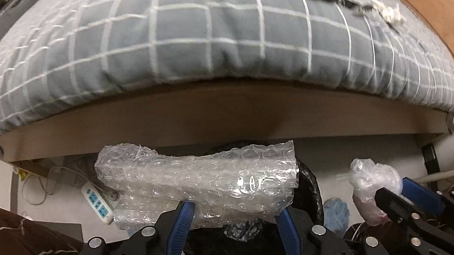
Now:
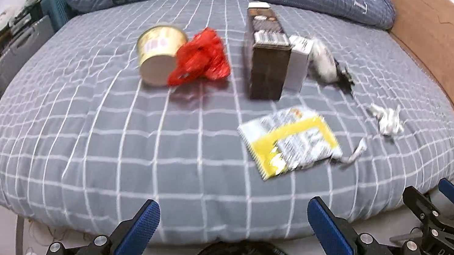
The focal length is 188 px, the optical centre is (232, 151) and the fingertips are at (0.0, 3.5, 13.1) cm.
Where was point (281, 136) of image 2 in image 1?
out of view
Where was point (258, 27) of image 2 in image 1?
out of view
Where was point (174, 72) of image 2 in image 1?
out of view
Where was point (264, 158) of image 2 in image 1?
out of view
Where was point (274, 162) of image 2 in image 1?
out of view
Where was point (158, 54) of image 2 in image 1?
out of view
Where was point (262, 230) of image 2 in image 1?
[279, 48]
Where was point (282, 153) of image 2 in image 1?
out of view
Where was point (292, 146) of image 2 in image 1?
out of view
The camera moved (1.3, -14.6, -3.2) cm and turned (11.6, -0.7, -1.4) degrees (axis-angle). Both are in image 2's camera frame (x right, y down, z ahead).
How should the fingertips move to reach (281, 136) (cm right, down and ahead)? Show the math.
Same point in image 1: out of view, so can't triangulate
Estimated depth ≈ 19.8 cm
Right of the camera = (x - centre x) * depth / focal length = (281 - 232) * 19.8 / 188 = 5.2 cm
Down from the camera = (y - centre y) * depth / focal length = (136 - 151) * 19.8 / 188 = -1.6 cm
Offset = (right, down, depth) - fingertips = (5.2, -1.6, 19.8) - (0.0, 3.5, 13.1) = (5.2, -5.1, 6.7) cm
Is that point where the fingertips would close? no
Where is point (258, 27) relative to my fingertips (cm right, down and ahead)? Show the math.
Same point in image 1: out of view, so can't triangulate
Estimated depth ≈ 20.4 cm
Right of the camera ≈ 3.4 cm
Down from the camera ≈ -16.0 cm
Offset = (right, down, depth) - fingertips = (3.4, -16.0, 20.4) - (0.0, 3.5, 13.1) = (3.4, -19.5, 7.3) cm
Is that point where the fingertips would close? no
